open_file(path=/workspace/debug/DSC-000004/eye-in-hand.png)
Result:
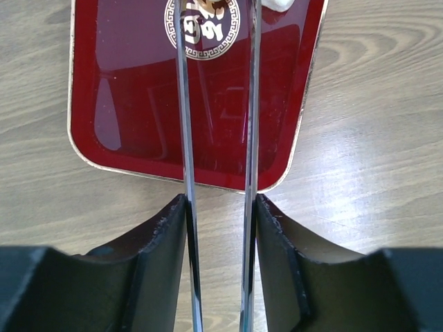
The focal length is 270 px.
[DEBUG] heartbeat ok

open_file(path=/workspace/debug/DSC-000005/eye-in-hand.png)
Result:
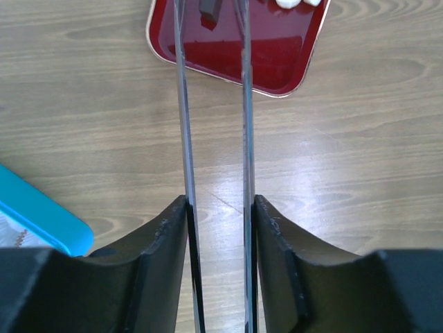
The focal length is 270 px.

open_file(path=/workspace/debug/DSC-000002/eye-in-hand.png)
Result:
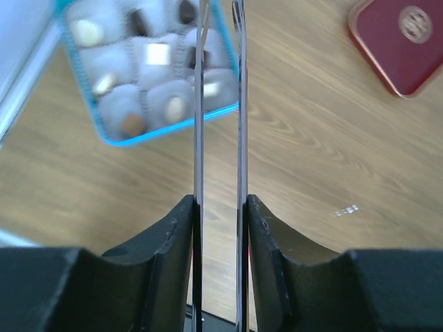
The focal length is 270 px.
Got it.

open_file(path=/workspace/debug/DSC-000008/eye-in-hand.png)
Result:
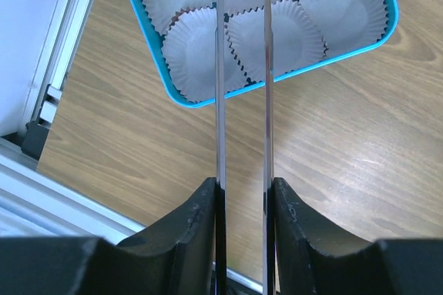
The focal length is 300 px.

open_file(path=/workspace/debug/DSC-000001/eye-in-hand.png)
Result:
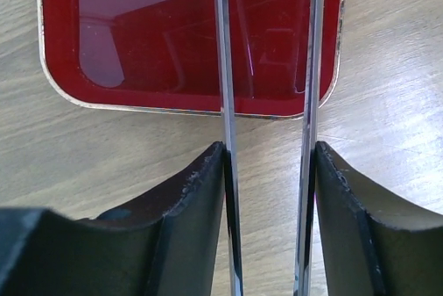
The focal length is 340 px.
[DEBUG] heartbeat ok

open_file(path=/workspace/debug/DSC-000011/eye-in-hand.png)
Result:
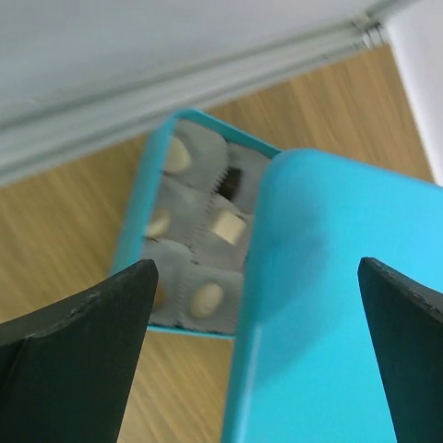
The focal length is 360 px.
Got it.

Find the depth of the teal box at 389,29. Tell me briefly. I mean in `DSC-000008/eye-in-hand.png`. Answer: Approximately 220 mm.
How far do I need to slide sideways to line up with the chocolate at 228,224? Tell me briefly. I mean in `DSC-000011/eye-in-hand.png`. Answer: 27 mm to the left, more or less.
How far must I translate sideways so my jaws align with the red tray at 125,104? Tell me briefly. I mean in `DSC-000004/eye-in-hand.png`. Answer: Roughly 75 mm to the left for the red tray at 125,104.
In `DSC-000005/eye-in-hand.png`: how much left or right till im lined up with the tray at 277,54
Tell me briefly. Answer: 60 mm to the right to line up with the tray at 277,54.
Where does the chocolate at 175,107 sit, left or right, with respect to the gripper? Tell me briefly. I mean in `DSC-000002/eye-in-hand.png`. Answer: Looks like left.
